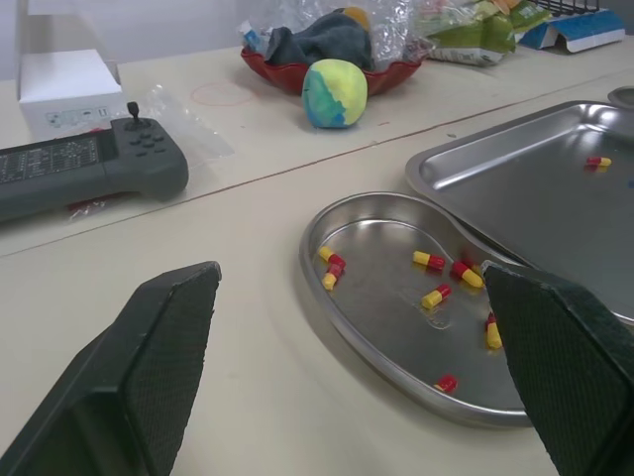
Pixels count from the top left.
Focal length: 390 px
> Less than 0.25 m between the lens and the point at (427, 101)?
nope
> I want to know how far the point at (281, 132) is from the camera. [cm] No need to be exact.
41 cm
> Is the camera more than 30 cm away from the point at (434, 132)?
yep
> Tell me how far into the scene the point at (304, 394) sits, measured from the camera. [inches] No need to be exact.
7 in
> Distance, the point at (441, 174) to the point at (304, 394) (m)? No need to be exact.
0.23 m
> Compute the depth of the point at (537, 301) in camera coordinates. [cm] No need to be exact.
8 cm
